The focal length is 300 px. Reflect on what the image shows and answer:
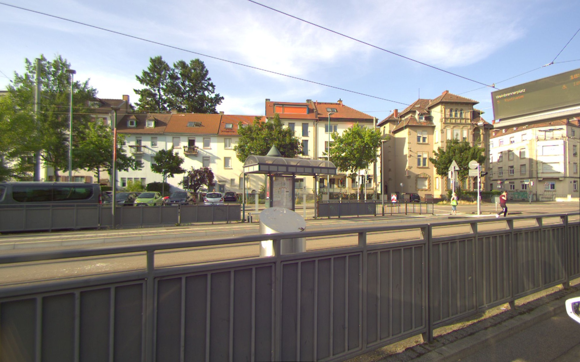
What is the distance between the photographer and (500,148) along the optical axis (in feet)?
225

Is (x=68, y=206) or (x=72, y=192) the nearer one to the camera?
(x=68, y=206)

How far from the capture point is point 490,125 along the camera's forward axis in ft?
21.6

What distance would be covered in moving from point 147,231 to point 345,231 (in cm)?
689

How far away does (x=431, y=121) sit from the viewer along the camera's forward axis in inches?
1990

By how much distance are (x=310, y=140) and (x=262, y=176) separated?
31.3 ft

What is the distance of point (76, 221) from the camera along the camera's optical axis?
10.9m

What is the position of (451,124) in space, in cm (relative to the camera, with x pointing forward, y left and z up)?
(4887, -2620, 928)

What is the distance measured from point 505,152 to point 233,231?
75927 mm

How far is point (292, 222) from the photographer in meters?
12.4

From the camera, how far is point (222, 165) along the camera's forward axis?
46705 mm

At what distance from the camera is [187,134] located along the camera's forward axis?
4629 centimetres

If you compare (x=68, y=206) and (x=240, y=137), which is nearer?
(x=68, y=206)

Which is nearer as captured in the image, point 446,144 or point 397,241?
point 397,241

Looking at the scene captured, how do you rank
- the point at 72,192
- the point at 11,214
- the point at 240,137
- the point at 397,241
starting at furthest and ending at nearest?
the point at 240,137, the point at 72,192, the point at 11,214, the point at 397,241

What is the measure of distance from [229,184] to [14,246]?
39.1 meters

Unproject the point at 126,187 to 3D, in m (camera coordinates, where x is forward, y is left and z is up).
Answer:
(40.79, 22.79, -0.62)

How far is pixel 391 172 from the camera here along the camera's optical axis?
5496 cm

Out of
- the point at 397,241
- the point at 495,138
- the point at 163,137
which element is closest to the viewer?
the point at 397,241

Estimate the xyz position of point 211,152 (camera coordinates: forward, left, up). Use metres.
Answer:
(46.63, 12.72, 4.63)

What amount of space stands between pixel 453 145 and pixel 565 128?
38.3 m

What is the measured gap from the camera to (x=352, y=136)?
3728 centimetres

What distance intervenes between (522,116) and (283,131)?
31.9 meters
